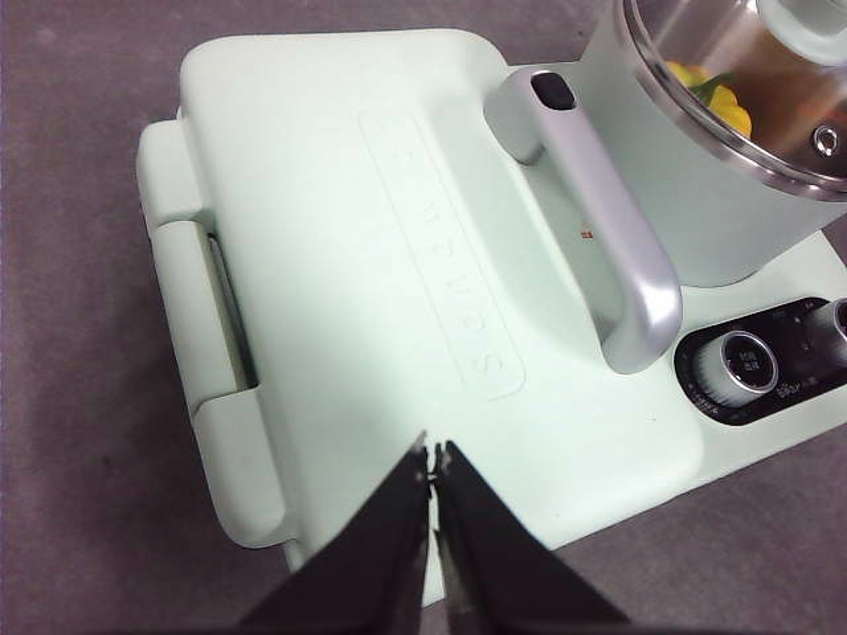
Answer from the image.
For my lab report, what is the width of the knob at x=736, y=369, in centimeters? 3.8 centimeters wide.
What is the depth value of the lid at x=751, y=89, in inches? About 13.0 inches from the camera.
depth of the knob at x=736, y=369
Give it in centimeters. Roughly 28.5 centimeters from the viewpoint.
